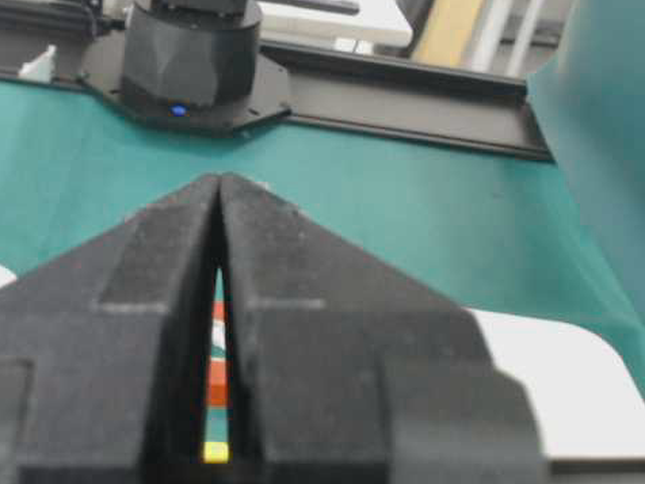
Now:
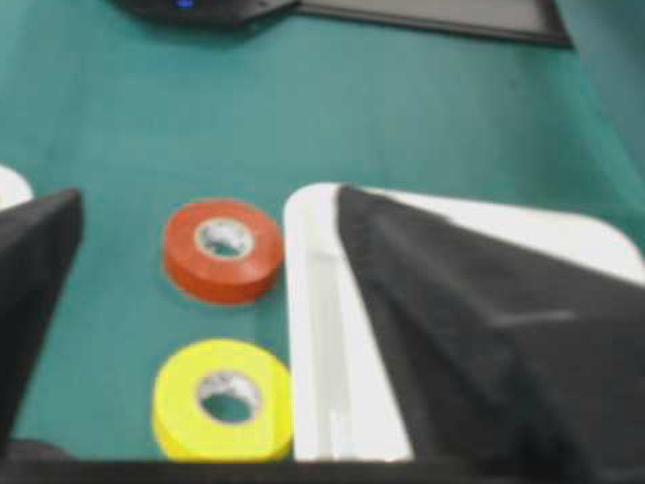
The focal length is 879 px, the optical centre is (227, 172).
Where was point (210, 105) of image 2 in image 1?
hidden
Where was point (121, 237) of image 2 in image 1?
hidden
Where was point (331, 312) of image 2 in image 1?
hidden
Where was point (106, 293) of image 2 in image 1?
hidden
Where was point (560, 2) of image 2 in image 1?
[539, 117]
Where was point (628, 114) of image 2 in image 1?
[607, 225]
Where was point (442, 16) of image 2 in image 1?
[426, 129]
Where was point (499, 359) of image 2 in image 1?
on the gripper
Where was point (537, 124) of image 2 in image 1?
[519, 233]
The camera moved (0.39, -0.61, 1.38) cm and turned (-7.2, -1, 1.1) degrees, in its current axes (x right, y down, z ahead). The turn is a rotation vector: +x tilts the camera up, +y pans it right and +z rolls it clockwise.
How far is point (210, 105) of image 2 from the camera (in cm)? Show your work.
In image 1: hidden, so can't triangulate
Depth: about 66.3 cm
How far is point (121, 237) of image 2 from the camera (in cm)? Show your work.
In image 1: hidden, so can't triangulate
Depth: about 53.7 cm
